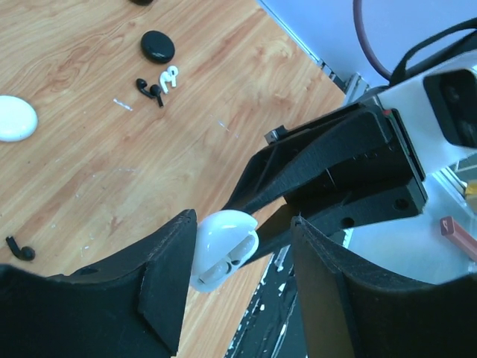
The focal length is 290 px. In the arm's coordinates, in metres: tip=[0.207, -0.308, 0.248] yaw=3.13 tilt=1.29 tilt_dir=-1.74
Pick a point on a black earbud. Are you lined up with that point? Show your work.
Black earbud: at (141, 83)
Where the gripper would land if lowered vertically: (235, 220)
Error right in the picture ≈ -0.044 m
Error up in the picture ≈ 0.227 m
Picture right, in the arm's axes = (cos(yaw), sin(yaw)) = (cos(3.13), sin(3.13)) = (-1.000, 0.012)
Picture up, in the arm's axes = (-sin(yaw), cos(yaw)) = (-0.012, -1.000)
Move = error right * picture right + error up * picture up = -0.044 * (-1.000, 0.012) + 0.227 * (-0.012, -1.000) = (0.041, -0.228) m
New position = tip + move = (0.207, -0.308) + (0.041, -0.228) = (0.248, -0.536) m
Length of the move = sqrt(0.041^2 + (-0.228)^2) = 0.232 m
Lined up (within 0.02 m)? 0.232 >= 0.02, so no
